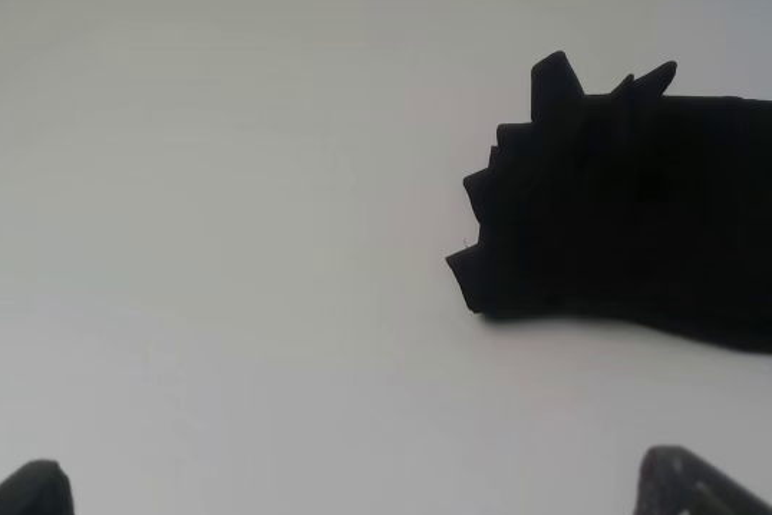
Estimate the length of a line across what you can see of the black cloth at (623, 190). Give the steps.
Real size ≈ 13.0 cm
Opposite edges: (608, 316), (637, 79)
Size in pixels = √((637 - 608)² + (316 - 79)²) = 239 px
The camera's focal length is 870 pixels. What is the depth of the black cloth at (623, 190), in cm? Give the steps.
Distance from the camera = focal length × real size / size in pixels = 870 × 13.0 / 239 = 47.3 cm
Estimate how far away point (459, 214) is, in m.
0.515
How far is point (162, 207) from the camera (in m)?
0.505
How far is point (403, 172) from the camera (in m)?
0.535
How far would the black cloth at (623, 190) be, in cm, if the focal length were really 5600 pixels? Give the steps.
Distance from the camera = focal length × real size / size in pixels = 5600 × 13.0 / 239 = 304.6 cm
